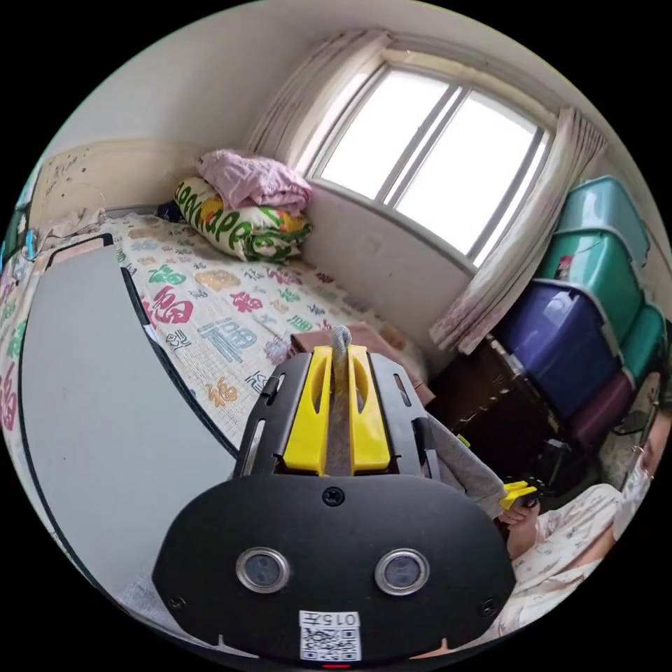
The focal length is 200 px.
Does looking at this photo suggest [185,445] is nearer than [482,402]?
Yes

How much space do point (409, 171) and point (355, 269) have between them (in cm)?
78.0

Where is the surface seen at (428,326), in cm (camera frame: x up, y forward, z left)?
(9.3, 107.4, -52.5)

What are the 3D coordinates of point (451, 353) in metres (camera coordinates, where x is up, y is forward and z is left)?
(-0.060, 0.998, -0.636)

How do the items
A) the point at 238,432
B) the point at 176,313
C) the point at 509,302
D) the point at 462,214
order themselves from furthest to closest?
the point at 462,214 > the point at 509,302 > the point at 176,313 > the point at 238,432

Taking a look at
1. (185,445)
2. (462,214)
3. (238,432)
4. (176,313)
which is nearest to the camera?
(185,445)

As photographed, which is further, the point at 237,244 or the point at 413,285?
the point at 413,285

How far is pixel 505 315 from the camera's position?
2.281 feet

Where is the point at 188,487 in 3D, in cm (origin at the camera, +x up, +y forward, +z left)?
(-22.3, 19.8, 23.0)

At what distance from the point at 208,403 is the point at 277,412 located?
1.204 ft

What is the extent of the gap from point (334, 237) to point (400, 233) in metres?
0.405

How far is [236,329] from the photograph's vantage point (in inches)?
21.05

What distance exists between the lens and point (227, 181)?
703mm

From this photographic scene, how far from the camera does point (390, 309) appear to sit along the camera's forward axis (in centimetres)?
114.6

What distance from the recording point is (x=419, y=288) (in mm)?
1023

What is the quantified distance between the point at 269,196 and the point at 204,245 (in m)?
0.434

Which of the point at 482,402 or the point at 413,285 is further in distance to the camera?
the point at 413,285

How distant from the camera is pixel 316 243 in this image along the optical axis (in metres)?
1.195

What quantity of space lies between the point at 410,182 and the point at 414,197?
11.0cm

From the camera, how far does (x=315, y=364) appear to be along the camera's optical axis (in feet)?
0.339

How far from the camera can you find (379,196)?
1083 millimetres

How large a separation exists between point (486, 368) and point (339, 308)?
0.725 meters

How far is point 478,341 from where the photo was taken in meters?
0.734
